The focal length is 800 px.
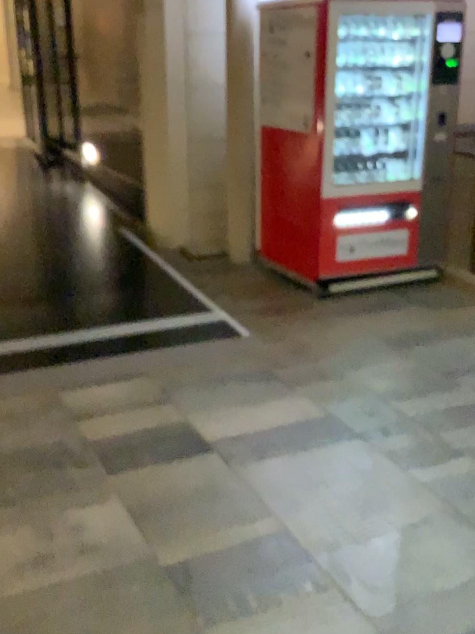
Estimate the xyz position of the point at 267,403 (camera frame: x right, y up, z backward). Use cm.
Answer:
(14, -40, -369)

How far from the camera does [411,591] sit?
240 centimetres

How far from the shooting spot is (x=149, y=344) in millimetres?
4387

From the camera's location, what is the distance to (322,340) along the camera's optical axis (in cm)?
448

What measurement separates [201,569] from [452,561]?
0.80 m

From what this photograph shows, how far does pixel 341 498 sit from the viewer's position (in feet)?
9.50

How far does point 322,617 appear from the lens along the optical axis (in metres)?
2.30

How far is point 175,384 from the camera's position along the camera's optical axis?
3.90 metres

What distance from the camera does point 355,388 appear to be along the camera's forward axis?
3850mm

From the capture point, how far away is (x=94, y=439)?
3.37 meters

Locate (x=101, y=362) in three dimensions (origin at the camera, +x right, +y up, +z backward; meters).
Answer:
(-0.71, -0.24, -4.17)

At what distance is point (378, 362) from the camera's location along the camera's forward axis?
4170 mm

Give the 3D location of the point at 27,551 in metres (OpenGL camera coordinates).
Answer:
(-0.69, -0.77, -2.61)
